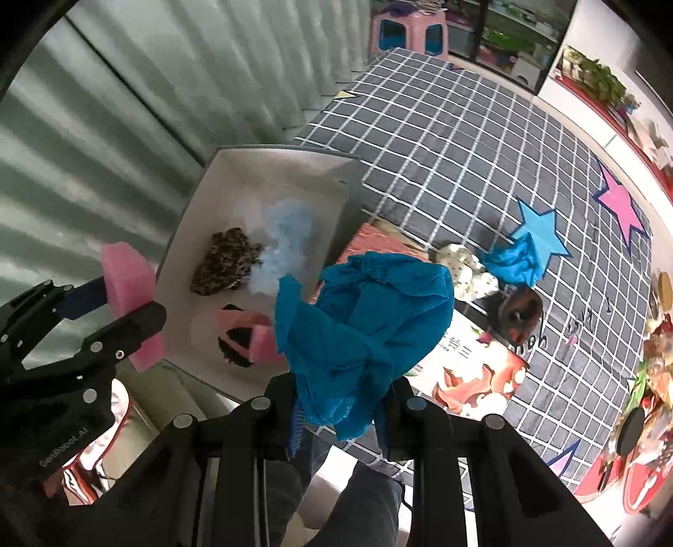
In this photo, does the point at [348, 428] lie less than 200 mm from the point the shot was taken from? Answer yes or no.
Yes.
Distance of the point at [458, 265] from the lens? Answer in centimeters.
27.0 cm.
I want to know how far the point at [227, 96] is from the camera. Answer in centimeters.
64.1 cm.
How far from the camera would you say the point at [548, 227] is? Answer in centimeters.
31.6 cm.
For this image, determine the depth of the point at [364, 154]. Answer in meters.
0.374 m.
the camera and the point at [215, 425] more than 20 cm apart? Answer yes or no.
No.
